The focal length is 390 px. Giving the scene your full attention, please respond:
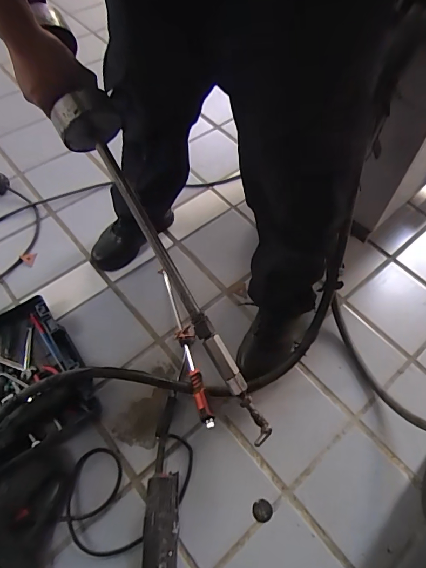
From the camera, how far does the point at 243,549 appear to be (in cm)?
73.6

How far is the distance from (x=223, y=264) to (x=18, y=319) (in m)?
0.590

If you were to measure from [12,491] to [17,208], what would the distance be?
0.807 m

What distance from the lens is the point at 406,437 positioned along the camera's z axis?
836 millimetres

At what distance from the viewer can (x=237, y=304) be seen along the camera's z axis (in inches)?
39.69

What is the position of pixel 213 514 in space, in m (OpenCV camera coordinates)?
(0.000, 0.446, 0.766)

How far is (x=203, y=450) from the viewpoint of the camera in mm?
821

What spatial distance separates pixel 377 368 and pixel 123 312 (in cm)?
63.9

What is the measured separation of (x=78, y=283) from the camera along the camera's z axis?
40.81 inches

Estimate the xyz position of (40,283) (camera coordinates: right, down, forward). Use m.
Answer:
(-0.461, -0.003, 1.051)

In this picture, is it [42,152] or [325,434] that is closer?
[325,434]

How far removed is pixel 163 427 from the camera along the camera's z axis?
2.743 feet

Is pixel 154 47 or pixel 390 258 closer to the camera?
pixel 154 47

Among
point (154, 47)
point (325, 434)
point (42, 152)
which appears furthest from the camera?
point (42, 152)

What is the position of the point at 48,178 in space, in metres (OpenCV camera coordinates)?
(-0.528, -0.339, 1.252)

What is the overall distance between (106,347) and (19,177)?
2.332 ft

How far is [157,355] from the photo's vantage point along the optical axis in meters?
0.943

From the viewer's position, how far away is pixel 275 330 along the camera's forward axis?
0.872 metres

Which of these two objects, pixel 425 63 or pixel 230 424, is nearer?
pixel 425 63

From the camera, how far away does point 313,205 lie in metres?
0.596

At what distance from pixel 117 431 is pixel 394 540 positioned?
22.87 inches

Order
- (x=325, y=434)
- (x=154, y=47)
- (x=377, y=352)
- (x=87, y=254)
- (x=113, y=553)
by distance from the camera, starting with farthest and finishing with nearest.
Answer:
(x=87, y=254), (x=377, y=352), (x=325, y=434), (x=113, y=553), (x=154, y=47)

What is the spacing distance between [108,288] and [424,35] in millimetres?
856
